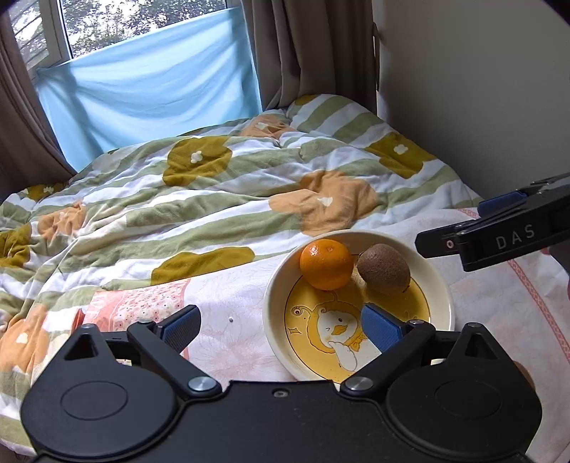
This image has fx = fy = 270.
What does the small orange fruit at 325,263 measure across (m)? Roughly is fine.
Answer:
0.06 m
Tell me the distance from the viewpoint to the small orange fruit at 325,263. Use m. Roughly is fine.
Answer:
0.27 m
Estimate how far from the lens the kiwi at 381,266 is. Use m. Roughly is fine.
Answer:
0.27 m
